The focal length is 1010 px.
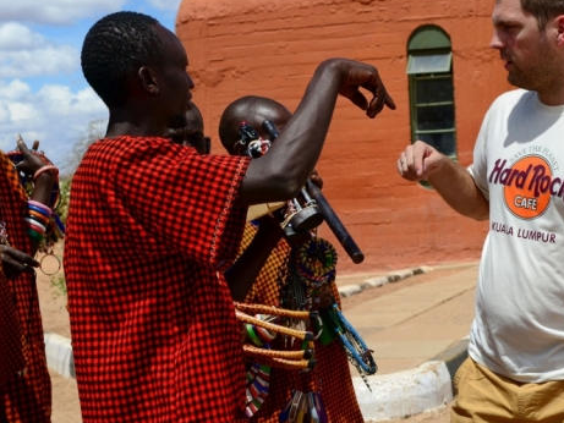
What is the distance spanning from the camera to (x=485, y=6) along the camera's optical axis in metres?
13.0

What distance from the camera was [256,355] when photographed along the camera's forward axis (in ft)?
10.1

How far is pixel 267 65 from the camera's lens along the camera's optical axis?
1403 centimetres

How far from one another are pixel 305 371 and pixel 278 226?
2.02ft

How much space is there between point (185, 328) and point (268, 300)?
1256 millimetres

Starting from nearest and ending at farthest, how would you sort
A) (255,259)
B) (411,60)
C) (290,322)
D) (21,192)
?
(255,259) < (290,322) < (21,192) < (411,60)

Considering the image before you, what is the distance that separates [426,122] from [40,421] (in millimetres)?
10294

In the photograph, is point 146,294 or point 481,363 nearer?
point 146,294

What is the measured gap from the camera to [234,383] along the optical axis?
233 cm

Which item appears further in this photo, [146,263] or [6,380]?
[6,380]

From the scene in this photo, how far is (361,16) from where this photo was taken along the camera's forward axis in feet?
44.3

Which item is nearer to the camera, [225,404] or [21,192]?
[225,404]

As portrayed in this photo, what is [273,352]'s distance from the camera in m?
3.04

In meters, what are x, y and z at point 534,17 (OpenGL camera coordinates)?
(0.73, 0.57, -2.89)

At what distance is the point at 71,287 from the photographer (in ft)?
7.75

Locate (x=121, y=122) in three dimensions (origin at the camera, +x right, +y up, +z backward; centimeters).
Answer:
(-37, 21, -240)

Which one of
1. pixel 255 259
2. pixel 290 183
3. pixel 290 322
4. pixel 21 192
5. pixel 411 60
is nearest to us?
pixel 290 183

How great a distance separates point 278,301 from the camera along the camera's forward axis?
3.51 metres

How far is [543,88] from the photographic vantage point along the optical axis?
296 cm

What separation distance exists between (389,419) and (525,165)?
366cm

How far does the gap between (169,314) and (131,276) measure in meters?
0.12

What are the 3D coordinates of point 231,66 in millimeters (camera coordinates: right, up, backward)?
(-703, 2038, -14240)

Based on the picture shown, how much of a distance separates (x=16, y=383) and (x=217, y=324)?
1738 mm
